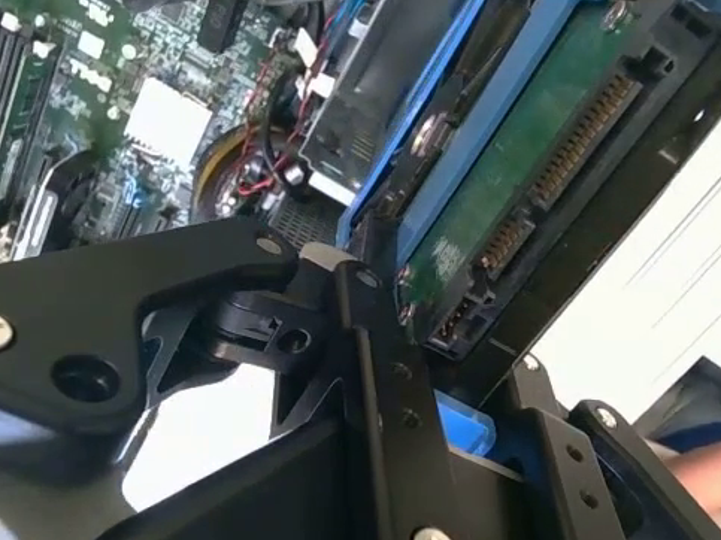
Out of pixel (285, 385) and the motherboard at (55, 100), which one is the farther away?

the motherboard at (55, 100)

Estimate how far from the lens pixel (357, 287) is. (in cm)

Pixel (357, 287) sits about 10.7cm away.

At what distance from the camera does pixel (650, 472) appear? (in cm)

9.7cm or so.

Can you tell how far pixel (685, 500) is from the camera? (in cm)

I'd say 9.3cm.

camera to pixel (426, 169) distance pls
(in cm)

Approximately 14.6cm.

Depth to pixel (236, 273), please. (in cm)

It's about 9.6cm away.

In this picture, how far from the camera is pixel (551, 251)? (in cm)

About 10.0cm from the camera.

